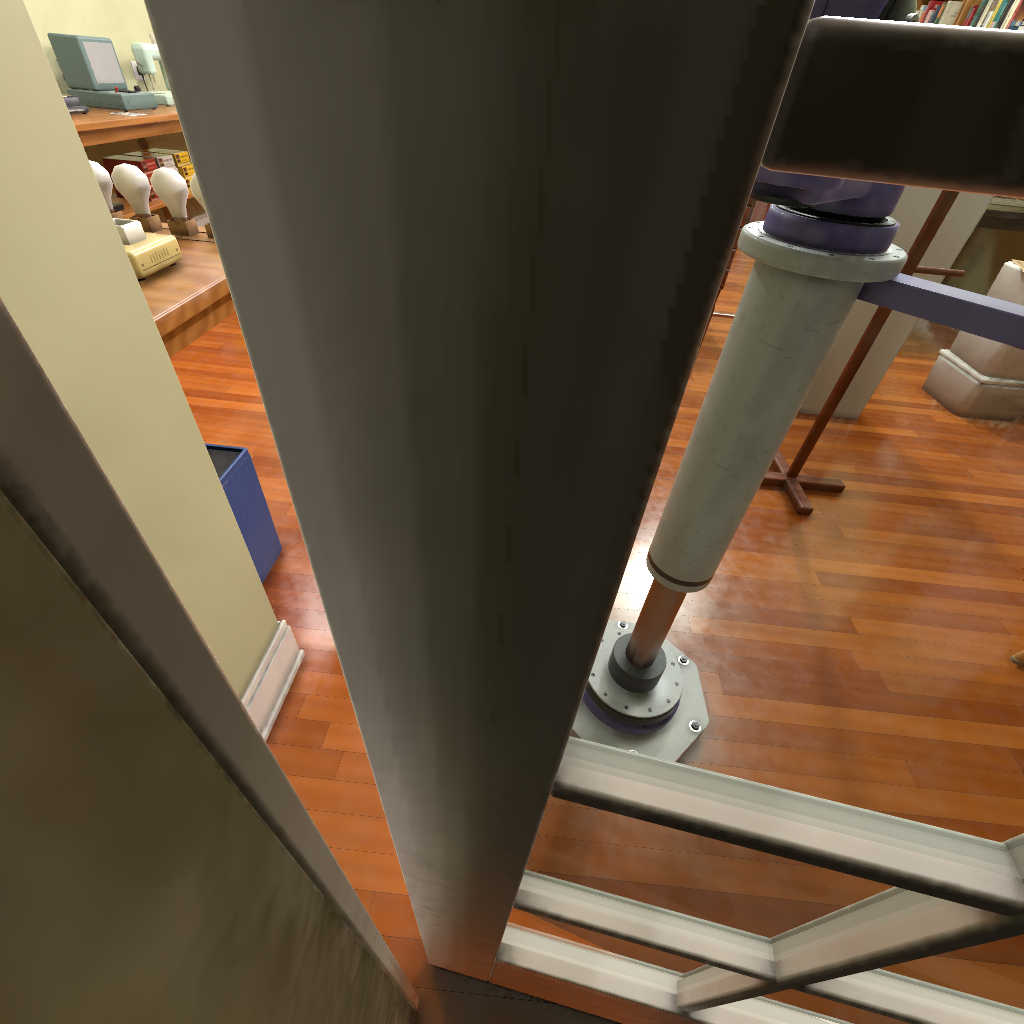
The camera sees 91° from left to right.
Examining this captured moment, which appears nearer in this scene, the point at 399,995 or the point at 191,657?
the point at 191,657

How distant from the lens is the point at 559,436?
0.112 meters

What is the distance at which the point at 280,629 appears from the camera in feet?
3.603

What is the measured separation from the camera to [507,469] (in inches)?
4.77

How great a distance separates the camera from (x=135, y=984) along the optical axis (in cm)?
11.1

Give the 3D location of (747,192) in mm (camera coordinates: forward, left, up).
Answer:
(77, -37, 50)

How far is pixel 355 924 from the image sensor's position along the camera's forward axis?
1.018ft

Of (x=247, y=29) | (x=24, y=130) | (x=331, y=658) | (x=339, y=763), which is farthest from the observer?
(x=331, y=658)

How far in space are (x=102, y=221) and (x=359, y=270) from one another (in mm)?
698

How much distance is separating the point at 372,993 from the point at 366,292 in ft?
1.702

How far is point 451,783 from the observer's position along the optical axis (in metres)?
0.265

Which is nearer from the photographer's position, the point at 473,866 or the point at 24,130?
the point at 473,866

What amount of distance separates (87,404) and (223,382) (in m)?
1.800

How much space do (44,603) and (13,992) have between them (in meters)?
0.065

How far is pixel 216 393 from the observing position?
6.792 ft

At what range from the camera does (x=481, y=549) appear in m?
0.142

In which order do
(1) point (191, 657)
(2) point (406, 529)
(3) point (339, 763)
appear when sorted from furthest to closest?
(3) point (339, 763), (2) point (406, 529), (1) point (191, 657)

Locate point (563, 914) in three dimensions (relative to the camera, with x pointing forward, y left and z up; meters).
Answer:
(0.434, -0.045, -0.353)

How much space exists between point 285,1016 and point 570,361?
28.3 cm

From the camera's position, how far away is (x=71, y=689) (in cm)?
8.6

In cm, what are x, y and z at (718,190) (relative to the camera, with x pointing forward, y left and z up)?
(7.7, -3.2, 5.0)

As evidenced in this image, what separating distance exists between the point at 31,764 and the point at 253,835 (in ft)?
0.336
